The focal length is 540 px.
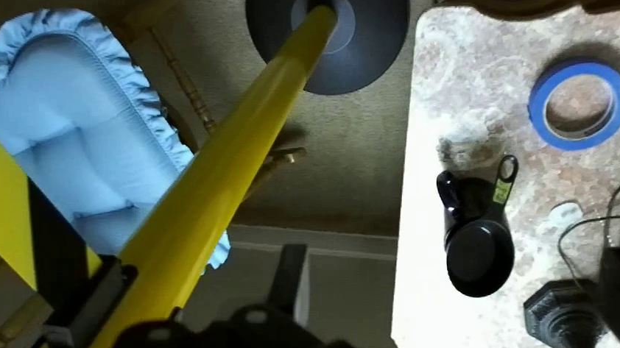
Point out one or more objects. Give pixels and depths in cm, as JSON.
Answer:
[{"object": "black clip", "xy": [83, 316], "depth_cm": 30.7}]

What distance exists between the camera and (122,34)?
3.074 feet

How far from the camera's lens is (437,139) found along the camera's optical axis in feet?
2.240

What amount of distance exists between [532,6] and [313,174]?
84.3 cm

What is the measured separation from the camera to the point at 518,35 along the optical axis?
0.605 m

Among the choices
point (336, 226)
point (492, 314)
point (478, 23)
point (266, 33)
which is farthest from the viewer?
point (336, 226)

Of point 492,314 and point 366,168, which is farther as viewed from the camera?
point 366,168

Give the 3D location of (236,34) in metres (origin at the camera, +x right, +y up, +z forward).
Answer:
(-0.161, 0.311, 1.243)

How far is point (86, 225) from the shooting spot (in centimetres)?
101.9

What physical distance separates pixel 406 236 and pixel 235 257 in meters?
0.805

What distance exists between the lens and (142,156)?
895 millimetres

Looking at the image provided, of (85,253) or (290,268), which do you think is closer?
(290,268)

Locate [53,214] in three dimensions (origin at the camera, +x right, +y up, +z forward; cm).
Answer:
(-14.7, -2.4, 32.2)

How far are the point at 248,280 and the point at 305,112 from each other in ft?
1.499

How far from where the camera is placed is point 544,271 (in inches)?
29.75

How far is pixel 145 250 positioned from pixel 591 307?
637 mm

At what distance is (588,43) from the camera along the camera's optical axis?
1.953 ft

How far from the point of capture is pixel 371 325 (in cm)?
122.8
